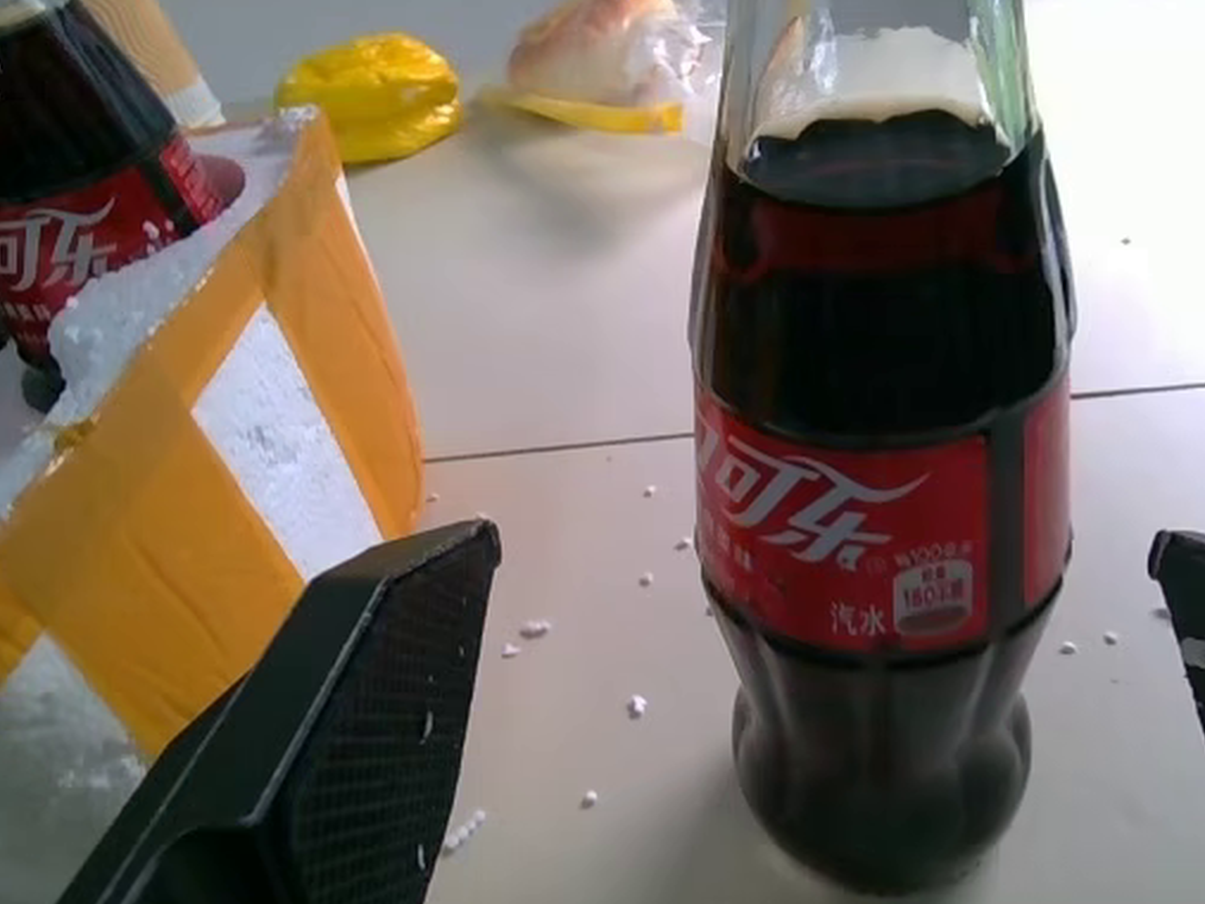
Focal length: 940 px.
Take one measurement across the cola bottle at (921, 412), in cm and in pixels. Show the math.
Actual span ≈ 4.8 cm
Edges: (697, 412), (1068, 412)
Span in the image = 1068 - 697 = 371 px
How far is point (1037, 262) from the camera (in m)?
0.112
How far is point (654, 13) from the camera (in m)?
0.453
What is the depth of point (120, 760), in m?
0.150
